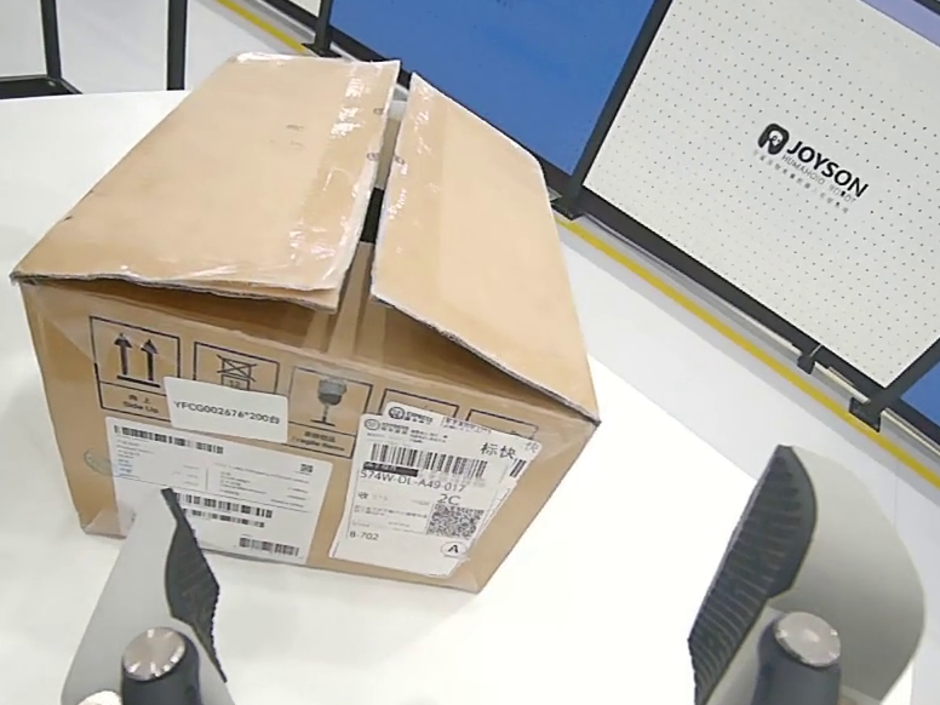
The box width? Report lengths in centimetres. 23.5
